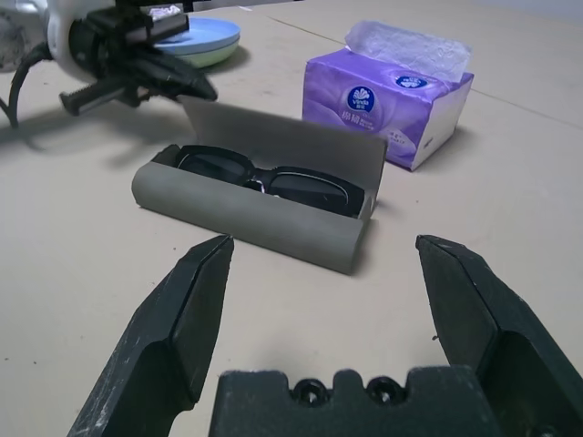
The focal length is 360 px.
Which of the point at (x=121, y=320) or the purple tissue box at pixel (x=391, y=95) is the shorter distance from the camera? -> the point at (x=121, y=320)
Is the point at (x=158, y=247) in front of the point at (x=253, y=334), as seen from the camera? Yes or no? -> no
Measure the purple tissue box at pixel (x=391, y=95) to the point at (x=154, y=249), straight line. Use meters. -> about 0.206 m
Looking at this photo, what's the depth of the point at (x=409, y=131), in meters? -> about 0.280 m
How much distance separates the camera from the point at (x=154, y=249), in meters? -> about 0.219 m
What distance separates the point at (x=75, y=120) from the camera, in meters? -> about 0.343 m
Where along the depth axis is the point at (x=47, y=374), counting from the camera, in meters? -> about 0.158 m
